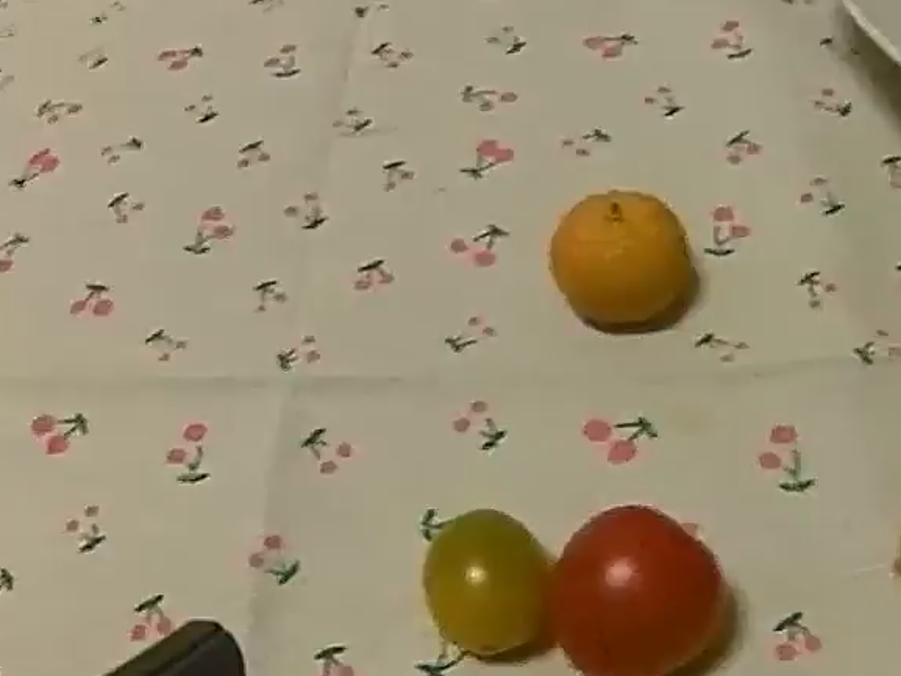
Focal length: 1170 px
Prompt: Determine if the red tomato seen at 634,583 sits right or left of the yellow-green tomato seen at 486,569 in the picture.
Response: Right.

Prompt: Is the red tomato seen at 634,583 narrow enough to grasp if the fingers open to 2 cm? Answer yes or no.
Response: No.

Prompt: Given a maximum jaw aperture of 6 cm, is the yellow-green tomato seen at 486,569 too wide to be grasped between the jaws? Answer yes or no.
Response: No.

